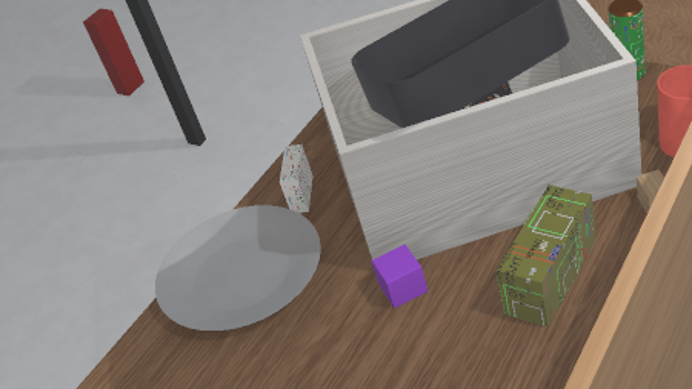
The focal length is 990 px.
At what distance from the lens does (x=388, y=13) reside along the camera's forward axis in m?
1.459

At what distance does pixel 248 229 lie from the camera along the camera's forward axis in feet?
4.919

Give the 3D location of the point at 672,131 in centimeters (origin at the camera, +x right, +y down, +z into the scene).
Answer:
(46.8, -9.0, 137.7)

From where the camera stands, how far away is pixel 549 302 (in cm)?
122.6

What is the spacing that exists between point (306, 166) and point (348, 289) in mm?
248

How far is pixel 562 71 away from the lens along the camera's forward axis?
1.578 m

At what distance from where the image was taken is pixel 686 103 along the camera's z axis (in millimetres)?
1332

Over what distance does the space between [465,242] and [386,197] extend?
15.3cm

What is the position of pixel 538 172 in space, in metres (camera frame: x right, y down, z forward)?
(0.263, -0.029, 1.328)

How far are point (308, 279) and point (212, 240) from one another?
19.6 centimetres

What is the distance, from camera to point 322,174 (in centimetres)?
156.8

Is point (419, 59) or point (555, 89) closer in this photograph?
point (555, 89)

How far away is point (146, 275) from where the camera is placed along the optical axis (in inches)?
106.16

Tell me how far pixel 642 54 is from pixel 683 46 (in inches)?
17.92

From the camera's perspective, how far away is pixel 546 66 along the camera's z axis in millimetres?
1578
